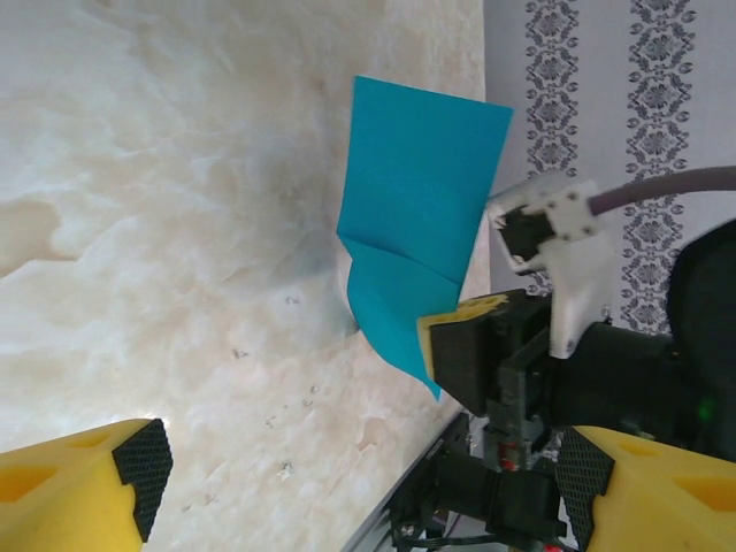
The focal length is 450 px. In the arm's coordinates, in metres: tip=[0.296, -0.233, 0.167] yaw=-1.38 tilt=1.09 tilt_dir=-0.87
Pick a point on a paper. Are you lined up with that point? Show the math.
Paper: pixel (426, 148)
Where the gripper would land if lowered vertically: (22, 364)
Offset right in the picture ≈ 0.146 m
Offset up in the picture ≈ 0.104 m
Picture right, in the arm's axes = (cos(yaw), sin(yaw)) = (cos(-1.38), sin(-1.38)) = (0.190, -0.982)
Picture up, in the arm's axes = (-sin(yaw), cos(yaw)) = (0.982, 0.190)
Move = offset right × picture right + offset up × picture up = 0.146 × (0.190, -0.982) + 0.104 × (0.982, 0.190) = (0.130, -0.124) m
New position = tip + move = (0.296, -0.233) + (0.130, -0.124) = (0.426, -0.357) m
Length of the move = √(0.130² + (-0.124)²) = 0.180 m
Lined up (within 0.02 m)? 0.180 ≥ 0.02, so no
